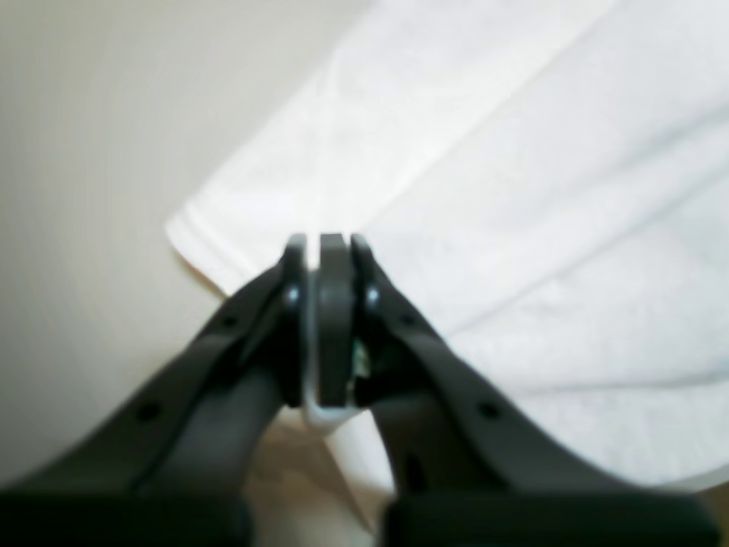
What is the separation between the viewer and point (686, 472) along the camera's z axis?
16.5 centimetres

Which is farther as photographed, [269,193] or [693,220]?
[269,193]

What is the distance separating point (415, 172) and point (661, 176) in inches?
3.17

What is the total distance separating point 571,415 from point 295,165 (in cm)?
16.0

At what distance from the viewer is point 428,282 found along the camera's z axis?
0.573 ft

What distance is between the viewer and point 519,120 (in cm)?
15.2

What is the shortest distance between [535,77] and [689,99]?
0.144 feet

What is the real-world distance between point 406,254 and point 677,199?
3.61 inches

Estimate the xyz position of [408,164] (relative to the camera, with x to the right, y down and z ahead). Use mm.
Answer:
(17, -44, 171)

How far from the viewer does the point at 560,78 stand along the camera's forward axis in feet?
0.471

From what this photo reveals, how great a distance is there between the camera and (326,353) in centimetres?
9.9

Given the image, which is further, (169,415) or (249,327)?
(249,327)

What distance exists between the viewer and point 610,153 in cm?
14.4

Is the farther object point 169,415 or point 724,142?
point 724,142

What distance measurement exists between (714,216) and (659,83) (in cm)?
4.6

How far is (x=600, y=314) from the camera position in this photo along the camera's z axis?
6.29 inches

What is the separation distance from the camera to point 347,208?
0.608ft

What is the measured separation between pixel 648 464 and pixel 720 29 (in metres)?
0.152

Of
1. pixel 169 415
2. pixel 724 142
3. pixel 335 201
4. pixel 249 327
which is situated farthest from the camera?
pixel 335 201

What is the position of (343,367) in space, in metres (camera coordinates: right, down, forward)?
(-0.005, 0.023, 0.100)

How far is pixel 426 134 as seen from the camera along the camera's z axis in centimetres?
16.4

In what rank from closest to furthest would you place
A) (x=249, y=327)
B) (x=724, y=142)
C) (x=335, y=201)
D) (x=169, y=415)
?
(x=169, y=415) → (x=249, y=327) → (x=724, y=142) → (x=335, y=201)

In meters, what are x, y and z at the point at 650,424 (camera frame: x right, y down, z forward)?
(0.109, 0.058, 0.168)
